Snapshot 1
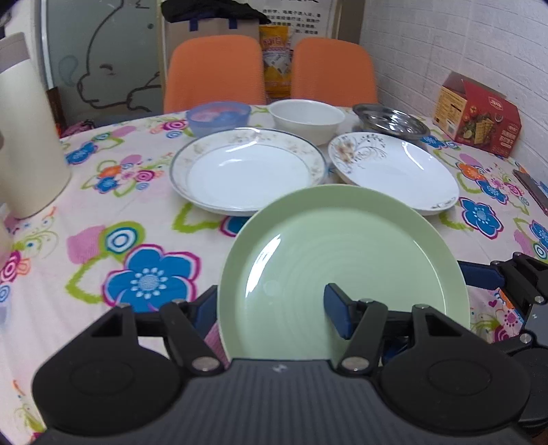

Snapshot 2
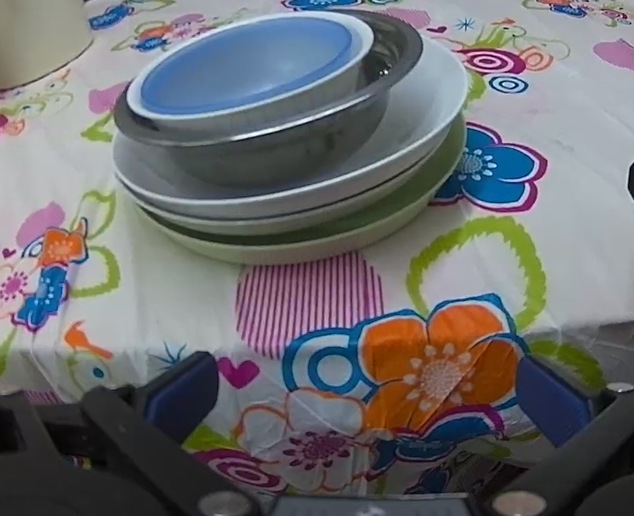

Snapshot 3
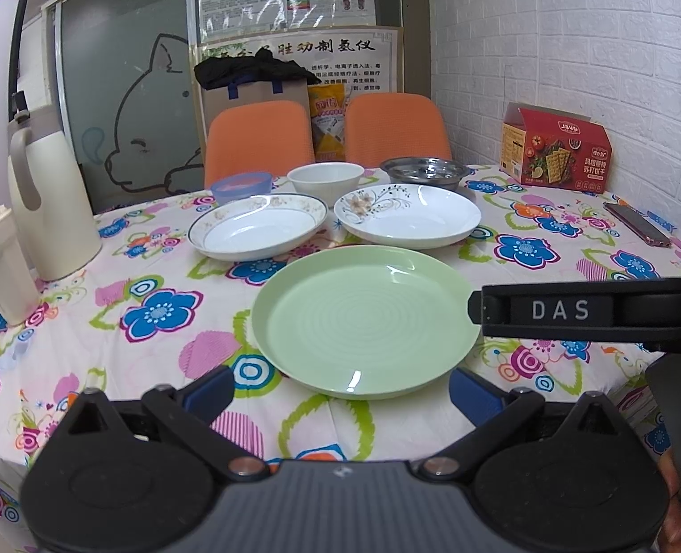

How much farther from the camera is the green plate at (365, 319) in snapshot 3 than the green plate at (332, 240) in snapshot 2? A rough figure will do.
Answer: 7 cm
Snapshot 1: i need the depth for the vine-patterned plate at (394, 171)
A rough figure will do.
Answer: 34 cm
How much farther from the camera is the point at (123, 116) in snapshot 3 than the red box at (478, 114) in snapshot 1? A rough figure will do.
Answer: 83 cm
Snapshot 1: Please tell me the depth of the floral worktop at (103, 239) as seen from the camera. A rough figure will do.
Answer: 21 cm
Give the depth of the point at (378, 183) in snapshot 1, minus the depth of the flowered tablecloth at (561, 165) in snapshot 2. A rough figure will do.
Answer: 7 cm
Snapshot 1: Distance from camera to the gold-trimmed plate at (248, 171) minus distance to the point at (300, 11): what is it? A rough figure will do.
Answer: -68 cm
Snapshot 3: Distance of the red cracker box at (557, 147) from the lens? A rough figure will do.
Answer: 52 cm
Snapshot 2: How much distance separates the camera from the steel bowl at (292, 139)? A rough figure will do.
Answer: 18 cm
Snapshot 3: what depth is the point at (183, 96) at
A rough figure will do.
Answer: 128 cm
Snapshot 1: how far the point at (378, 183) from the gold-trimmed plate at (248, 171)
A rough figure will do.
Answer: 16 cm
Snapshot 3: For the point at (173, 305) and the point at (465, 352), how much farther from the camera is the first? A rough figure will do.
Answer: 9 cm
